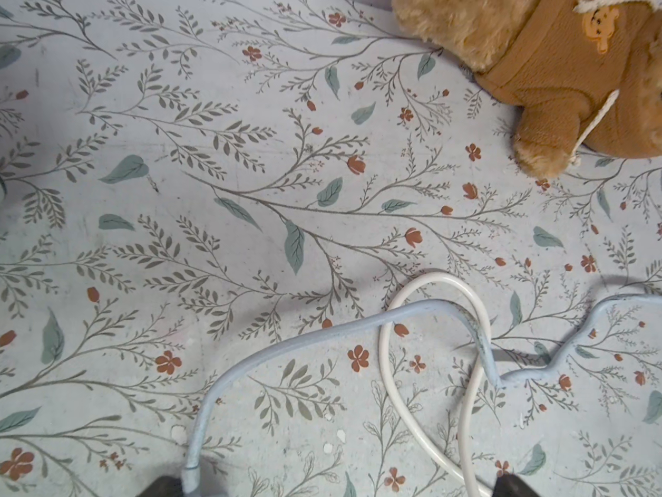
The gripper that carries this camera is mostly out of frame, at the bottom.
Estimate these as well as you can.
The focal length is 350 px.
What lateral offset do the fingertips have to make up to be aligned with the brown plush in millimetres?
164 millimeters to the right
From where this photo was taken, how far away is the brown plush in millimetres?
286 millimeters
